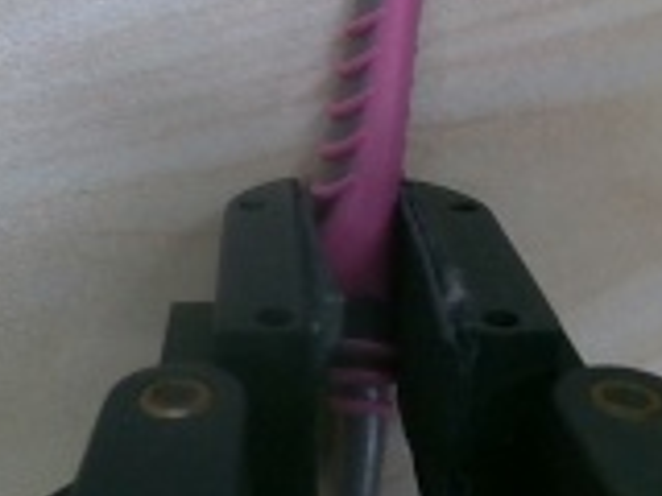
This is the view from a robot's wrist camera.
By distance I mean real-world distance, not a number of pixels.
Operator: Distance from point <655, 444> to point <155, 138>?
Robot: approximately 6.6 cm
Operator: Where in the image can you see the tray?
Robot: not in this picture
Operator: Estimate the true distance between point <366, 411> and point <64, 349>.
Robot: approximately 3.9 cm
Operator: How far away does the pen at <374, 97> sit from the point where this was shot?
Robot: approximately 9.5 cm
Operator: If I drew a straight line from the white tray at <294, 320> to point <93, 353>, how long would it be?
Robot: not visible
